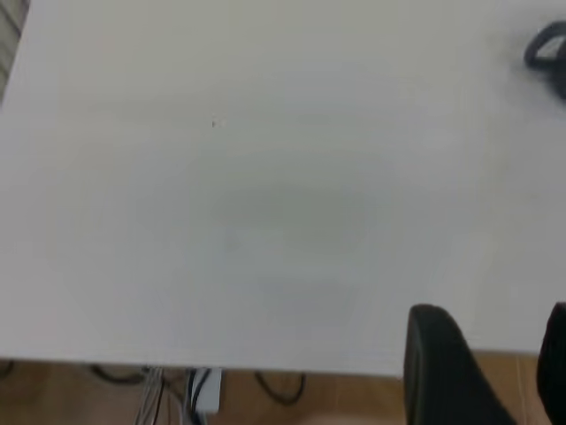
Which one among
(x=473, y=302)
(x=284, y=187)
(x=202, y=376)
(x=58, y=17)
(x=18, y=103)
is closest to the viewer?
(x=473, y=302)

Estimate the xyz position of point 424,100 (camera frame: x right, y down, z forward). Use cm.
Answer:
(14.0, -12.2, 55.9)

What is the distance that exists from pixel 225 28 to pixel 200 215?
0.222 m

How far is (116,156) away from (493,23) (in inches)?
16.69

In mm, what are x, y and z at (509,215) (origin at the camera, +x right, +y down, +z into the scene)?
(206, -3, 510)

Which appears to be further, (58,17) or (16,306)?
(58,17)

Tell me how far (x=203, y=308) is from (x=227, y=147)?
16.4 cm

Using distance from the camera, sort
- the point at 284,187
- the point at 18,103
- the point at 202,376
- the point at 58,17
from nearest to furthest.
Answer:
the point at 284,187 → the point at 18,103 → the point at 58,17 → the point at 202,376

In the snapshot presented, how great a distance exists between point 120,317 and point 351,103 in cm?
30.7

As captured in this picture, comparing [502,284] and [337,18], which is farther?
[337,18]

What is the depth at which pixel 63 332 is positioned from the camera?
0.475m

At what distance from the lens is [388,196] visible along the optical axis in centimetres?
51.9

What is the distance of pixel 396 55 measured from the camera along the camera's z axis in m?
0.581

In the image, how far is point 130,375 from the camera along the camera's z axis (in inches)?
51.11

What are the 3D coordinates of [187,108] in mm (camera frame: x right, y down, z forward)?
(-105, -114, 560)

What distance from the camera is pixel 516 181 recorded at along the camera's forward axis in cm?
52.3

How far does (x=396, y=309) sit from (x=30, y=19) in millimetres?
502

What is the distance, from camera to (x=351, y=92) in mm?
564

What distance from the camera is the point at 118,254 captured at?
501 millimetres

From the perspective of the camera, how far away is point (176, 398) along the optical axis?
1.258m

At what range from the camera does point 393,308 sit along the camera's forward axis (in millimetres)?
478

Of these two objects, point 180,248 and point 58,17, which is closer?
point 180,248

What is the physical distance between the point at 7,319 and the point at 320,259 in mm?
281
